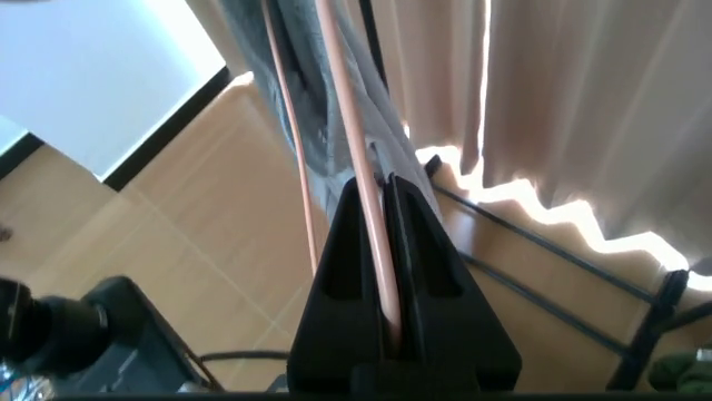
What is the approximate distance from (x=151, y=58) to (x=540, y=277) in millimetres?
1792

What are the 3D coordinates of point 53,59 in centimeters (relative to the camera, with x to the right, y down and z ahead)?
(-115.2, -54.6, 136.3)

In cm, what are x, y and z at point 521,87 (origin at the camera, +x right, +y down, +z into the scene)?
(36.7, -25.2, 79.0)

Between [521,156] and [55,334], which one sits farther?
[521,156]

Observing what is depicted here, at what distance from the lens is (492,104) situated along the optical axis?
0.882m

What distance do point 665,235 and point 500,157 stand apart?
45.5cm

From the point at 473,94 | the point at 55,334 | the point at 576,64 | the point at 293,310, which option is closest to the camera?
the point at 55,334

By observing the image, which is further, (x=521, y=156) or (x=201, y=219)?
(x=201, y=219)

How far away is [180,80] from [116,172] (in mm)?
538

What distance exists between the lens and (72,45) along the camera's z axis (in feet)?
4.550

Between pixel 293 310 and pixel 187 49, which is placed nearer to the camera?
pixel 293 310

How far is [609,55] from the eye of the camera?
0.626 m

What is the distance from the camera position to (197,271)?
1394mm

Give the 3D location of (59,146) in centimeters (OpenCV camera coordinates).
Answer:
(-124.6, -23.5, 150.5)

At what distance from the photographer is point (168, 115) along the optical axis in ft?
5.910

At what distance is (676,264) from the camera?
35.55 inches

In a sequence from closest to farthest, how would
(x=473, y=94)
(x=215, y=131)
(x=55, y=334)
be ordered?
(x=55, y=334) < (x=473, y=94) < (x=215, y=131)

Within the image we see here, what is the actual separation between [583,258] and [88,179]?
7.169 feet

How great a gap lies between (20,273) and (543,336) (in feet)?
7.131

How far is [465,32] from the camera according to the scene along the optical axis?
74.7cm

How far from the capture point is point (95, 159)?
1637 mm

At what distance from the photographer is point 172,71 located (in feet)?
5.667

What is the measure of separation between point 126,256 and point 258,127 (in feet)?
2.598
